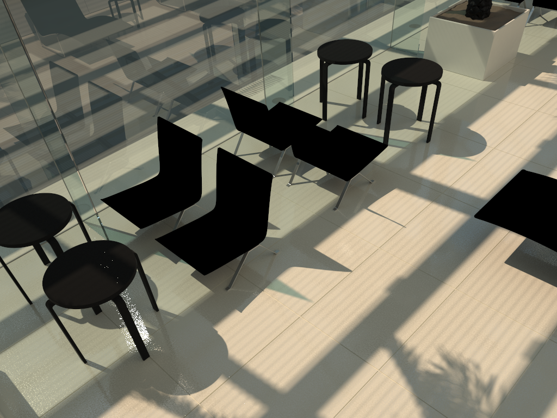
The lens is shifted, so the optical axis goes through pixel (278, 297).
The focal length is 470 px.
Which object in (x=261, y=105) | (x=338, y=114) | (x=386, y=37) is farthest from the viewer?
(x=386, y=37)

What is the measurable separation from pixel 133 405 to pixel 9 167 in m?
2.52

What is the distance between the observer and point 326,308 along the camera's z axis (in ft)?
13.5

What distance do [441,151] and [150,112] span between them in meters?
3.36

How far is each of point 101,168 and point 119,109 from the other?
24.9 inches

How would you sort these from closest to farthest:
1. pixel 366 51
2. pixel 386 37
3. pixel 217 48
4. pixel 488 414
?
pixel 488 414 → pixel 217 48 → pixel 366 51 → pixel 386 37

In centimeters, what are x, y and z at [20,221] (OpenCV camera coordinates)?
(-215, -63, 395)

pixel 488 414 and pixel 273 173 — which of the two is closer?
pixel 488 414

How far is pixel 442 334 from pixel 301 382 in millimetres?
1234

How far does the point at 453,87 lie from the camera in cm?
667

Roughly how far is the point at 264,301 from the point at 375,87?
4.28 m

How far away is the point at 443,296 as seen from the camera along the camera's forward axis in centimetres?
414

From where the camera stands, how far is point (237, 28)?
17.6 ft

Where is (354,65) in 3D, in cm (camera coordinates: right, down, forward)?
(116, -354, 722)

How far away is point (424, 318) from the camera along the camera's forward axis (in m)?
3.99

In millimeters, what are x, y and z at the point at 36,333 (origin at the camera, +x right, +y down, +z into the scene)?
(-2116, 315, 4140)

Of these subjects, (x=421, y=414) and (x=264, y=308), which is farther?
(x=264, y=308)

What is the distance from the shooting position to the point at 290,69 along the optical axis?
5612 millimetres

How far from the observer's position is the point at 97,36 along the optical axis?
170 inches

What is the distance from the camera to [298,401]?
3.54 meters

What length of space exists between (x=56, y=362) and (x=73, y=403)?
466 millimetres

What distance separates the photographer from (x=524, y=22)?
6.78m

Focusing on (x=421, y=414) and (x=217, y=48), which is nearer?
(x=421, y=414)
